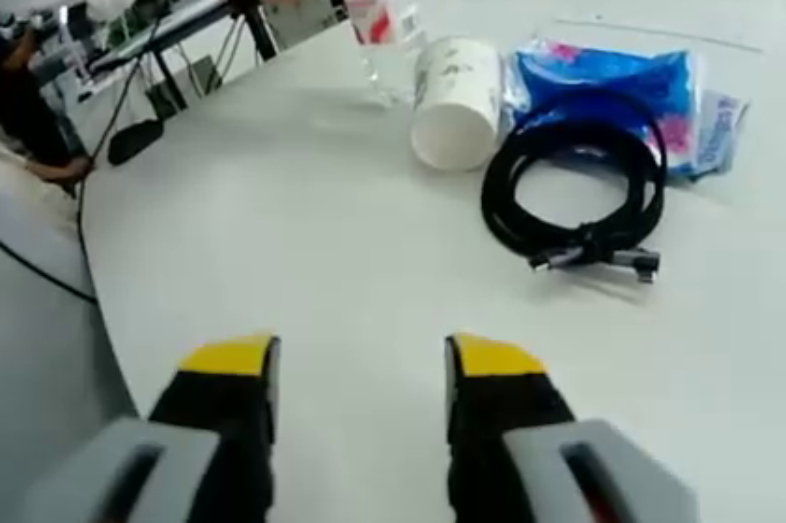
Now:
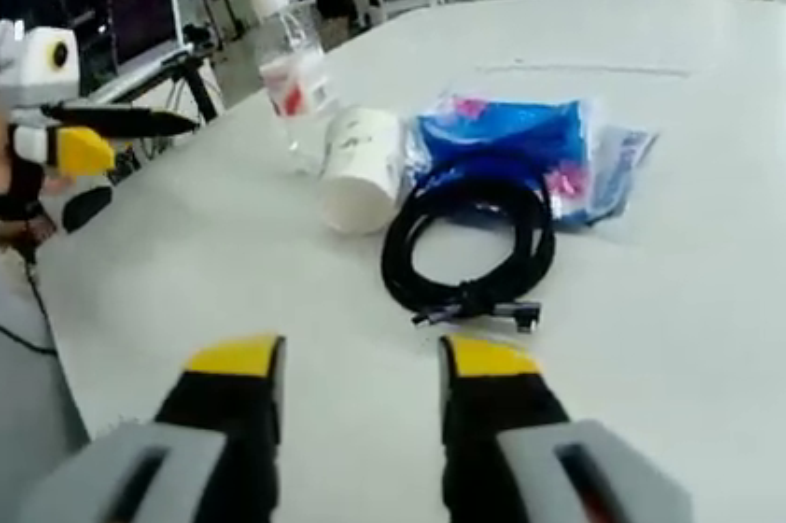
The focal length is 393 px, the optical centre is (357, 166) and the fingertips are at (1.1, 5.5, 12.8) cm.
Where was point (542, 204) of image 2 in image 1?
[654, 152]
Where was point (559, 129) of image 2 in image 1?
[663, 79]
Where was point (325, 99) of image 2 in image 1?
[413, 31]
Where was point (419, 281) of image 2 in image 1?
[532, 221]
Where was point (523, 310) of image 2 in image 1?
[643, 260]
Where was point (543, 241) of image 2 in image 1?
[656, 191]
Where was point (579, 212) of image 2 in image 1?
[684, 165]
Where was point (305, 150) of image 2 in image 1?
[387, 82]
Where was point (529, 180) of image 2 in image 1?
[637, 126]
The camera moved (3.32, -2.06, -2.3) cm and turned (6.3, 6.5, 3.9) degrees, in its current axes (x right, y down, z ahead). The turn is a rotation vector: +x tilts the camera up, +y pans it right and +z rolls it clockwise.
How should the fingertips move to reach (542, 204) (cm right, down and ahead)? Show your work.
Same point in image 1: (654, 152)
Lens distortion: too large to triangulate
Estimated depth ~ 21.4 cm
Right of the camera ~ 10.9 cm
Down from the camera ~ 2.2 cm
Offset = (right, down, depth) - fingertips = (10.9, 2.2, 21.4) - (1.1, 5.5, 12.8) = (9.8, -3.3, 8.6) cm
If I closed now, would that point be between the fingertips? no
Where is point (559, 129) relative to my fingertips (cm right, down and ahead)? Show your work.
Same point in image 1: (663, 79)
Lens distortion: too large to triangulate
Estimated depth ~ 23.0 cm
Right of the camera ~ 13.0 cm
Down from the camera ~ -2.4 cm
Offset = (right, down, depth) - fingertips = (13.0, -2.4, 23.0) - (1.1, 5.5, 12.8) = (11.9, -7.9, 10.2) cm
If I closed now, would that point be between the fingertips? no
